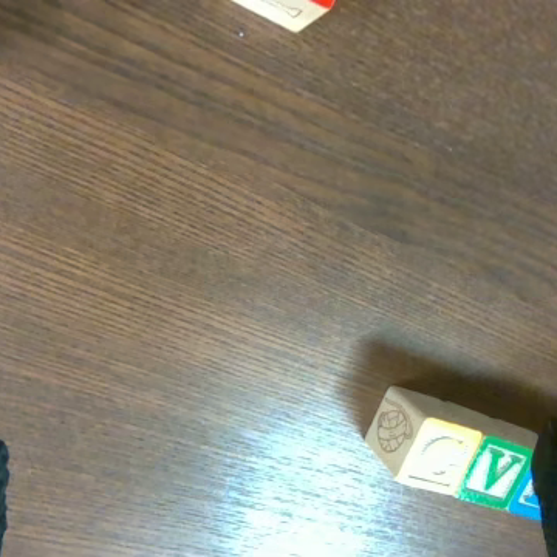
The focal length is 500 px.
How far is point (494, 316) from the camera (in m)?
0.228
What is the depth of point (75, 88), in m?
0.167
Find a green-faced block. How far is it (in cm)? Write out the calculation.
Location: (498, 469)
Opposite edges: (483, 505), (510, 443)
Span in the image = √((510 − 483)² + (505 − 443)²) = 68 px
Physical span ≈ 3.0 cm
Depth = focal length × physical span ÷ span in the image = 500 × 3.0 ÷ 68 = 22.1 cm
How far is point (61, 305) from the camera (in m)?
0.182
